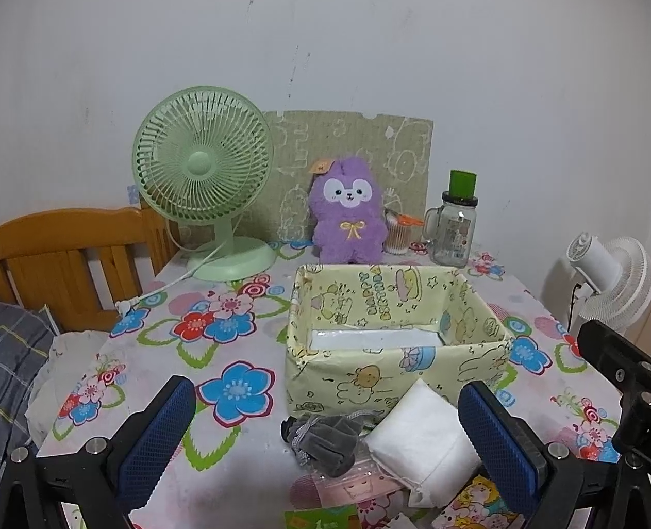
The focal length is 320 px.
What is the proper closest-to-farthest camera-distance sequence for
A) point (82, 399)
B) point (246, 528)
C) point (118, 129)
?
point (246, 528)
point (82, 399)
point (118, 129)

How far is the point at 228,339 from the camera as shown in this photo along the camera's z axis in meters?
0.390

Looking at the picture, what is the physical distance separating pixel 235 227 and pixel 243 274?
0.604 feet

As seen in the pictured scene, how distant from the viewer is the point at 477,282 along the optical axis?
54.1 centimetres

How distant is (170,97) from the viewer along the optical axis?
0.363 metres

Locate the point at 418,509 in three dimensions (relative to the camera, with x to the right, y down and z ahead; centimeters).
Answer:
(7.5, 19.4, 18.9)

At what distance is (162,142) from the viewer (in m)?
0.389

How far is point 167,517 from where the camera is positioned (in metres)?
0.170

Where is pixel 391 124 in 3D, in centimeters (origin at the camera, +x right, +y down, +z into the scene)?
(13.7, -29.5, 61.0)

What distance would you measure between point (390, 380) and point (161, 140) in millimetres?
424

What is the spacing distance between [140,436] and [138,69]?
2.450 ft

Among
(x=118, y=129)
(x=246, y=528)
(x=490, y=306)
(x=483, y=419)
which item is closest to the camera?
(x=483, y=419)

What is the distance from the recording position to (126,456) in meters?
0.057

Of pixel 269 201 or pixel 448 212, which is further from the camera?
pixel 269 201

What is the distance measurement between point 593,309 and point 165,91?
1139 mm

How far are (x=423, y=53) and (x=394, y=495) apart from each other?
0.737 m

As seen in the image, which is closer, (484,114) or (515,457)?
(515,457)

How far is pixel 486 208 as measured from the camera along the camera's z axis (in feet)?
2.270

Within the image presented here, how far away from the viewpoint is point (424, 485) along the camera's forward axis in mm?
184

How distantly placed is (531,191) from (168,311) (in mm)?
844

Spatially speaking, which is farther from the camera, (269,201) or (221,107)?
(269,201)

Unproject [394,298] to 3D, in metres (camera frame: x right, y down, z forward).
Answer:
(0.083, 0.040, 0.374)

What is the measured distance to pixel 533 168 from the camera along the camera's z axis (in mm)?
649
